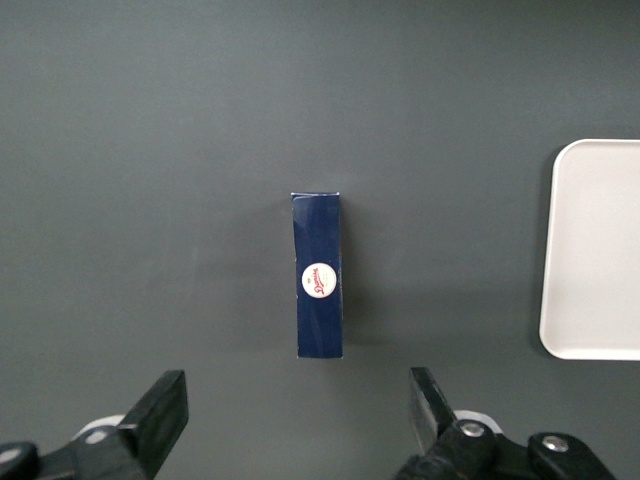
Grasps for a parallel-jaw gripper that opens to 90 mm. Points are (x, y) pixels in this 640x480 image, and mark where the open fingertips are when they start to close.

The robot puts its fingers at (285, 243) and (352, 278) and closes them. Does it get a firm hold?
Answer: Yes

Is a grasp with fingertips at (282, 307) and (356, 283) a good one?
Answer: Yes

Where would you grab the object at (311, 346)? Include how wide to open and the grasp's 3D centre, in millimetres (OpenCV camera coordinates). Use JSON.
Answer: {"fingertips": [[287, 273], [350, 271]], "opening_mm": 62, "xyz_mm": [-4, 27, 384]}

